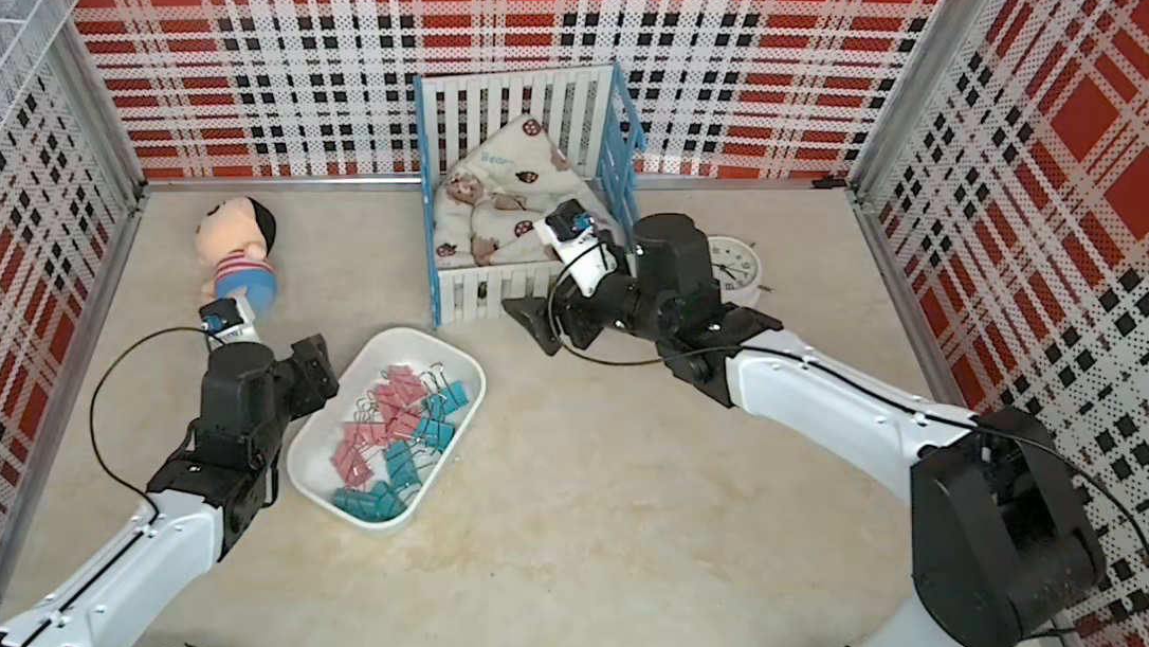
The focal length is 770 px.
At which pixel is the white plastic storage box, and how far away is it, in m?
(376, 453), 0.935 m
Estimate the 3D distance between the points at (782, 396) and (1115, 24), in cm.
58.9
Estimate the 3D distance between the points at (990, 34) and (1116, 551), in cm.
61.7
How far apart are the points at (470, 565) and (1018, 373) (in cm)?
70.0
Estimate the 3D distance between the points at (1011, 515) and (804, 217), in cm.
77.4
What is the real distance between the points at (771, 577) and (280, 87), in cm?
91.6
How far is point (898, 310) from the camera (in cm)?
108.7
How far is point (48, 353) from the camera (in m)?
1.045
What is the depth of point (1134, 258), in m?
0.778
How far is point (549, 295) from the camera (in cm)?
77.7
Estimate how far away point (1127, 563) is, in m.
0.789
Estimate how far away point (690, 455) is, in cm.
94.6
